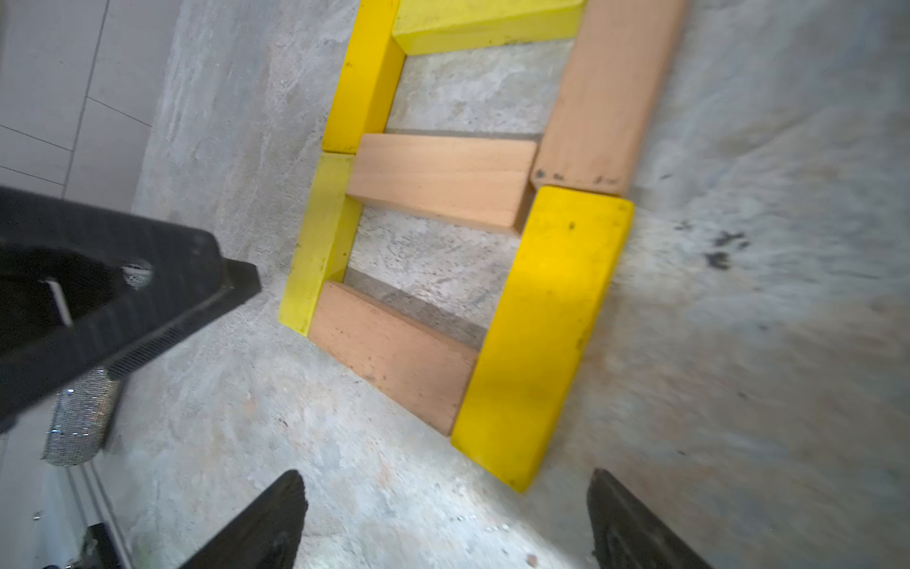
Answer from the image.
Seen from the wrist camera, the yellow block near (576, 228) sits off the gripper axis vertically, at six centimetres up.
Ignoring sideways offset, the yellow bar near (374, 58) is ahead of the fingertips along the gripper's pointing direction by thirteen centimetres.
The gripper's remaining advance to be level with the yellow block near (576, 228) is four centimetres.
